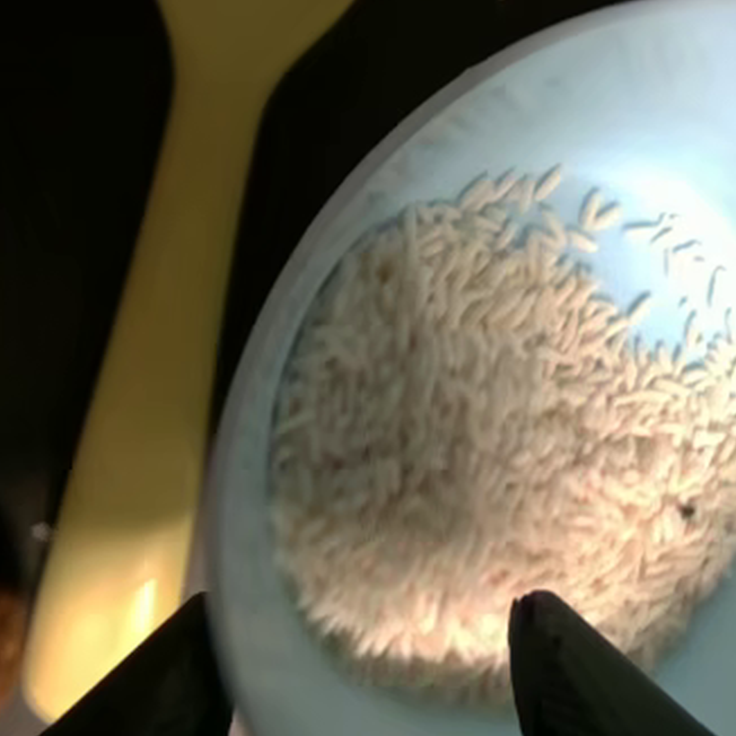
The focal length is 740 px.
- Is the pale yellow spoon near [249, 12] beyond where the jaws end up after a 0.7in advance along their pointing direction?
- Yes.
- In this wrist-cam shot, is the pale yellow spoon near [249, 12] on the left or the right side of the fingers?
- With the gripper as reference, the pale yellow spoon near [249, 12] sits to the left.
